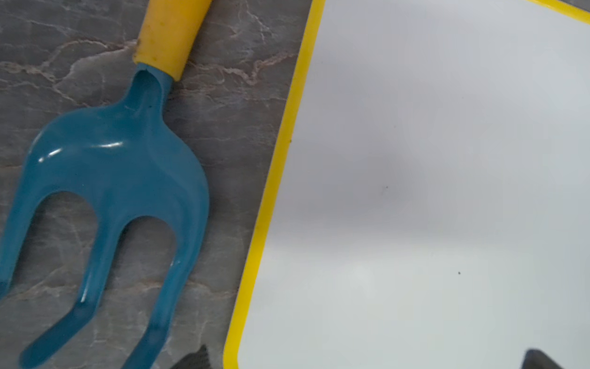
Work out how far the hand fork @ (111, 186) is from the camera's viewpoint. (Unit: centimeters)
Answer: I'd estimate 14.4 centimeters.
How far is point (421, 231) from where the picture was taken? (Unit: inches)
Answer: Close to 5.6 inches.
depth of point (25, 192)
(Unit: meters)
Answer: 0.146 meters.
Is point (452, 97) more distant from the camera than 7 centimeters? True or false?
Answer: True
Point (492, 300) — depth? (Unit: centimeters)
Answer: Point (492, 300) sits about 13.8 centimeters away.
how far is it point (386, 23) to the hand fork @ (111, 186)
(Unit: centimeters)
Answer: Best guess: 13.8 centimeters.
